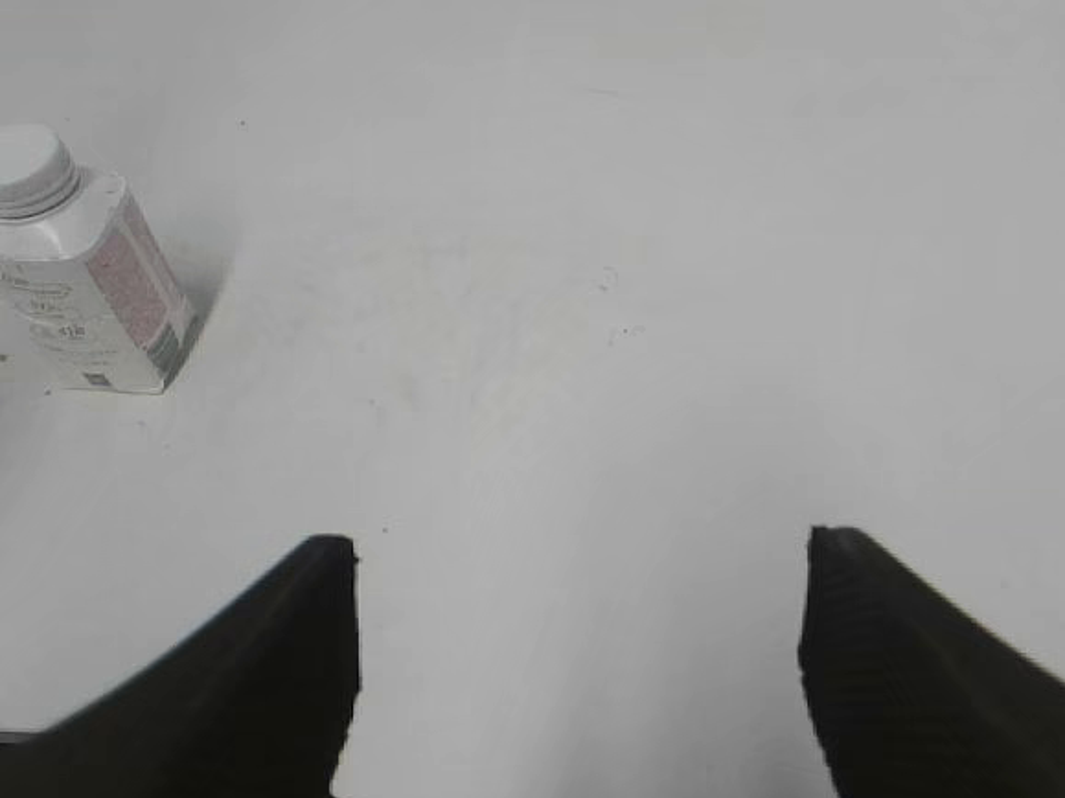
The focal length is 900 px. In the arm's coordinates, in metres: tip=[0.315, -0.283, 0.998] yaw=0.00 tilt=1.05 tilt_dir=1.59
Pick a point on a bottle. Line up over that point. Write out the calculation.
Bottle: at (92, 274)
Going straight down, the gripper lands: below the image
Gap right in the image: about -0.203 m
Gap up in the image: about 0.218 m
Image right, in the arm's axes = (cos(yaw), sin(yaw)) = (cos(0.00), sin(0.00)) = (1.000, 0.000)
Image up, in the arm's axes = (-sin(yaw), cos(yaw)) = (0.000, 1.000)
Move = gap right * image right + gap up * image up = -0.203 * (1.000, 0.000) + 0.218 * (0.000, 1.000) = (-0.203, 0.218) m
Target = tip + move = (0.315, -0.283) + (-0.203, 0.218) = (0.112, -0.065) m
Length of the move = sqrt((-0.203)^2 + 0.218^2) = 0.298 m
Lined up already (within 0.02 m)? 0.298 >= 0.02, so no
